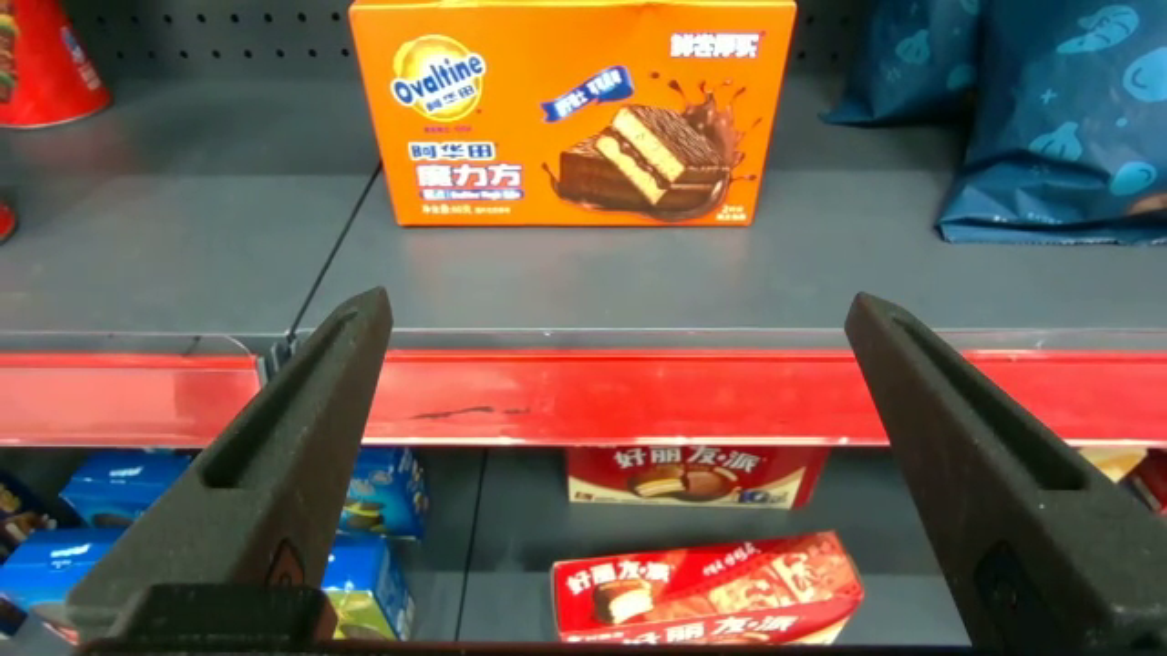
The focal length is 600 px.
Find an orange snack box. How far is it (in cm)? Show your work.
Pixel: (575, 108)
Edge pixels: (371, 112), (774, 112)
Size in pixels = 774 - 371 = 403 px
Physical size ≈ 18.5 cm
Depth = focal length * physical size / size in pixels = 600 * 18.5 / 403 = 27.5 cm
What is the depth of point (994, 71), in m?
0.305
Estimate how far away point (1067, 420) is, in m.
0.246
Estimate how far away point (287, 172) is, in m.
0.346
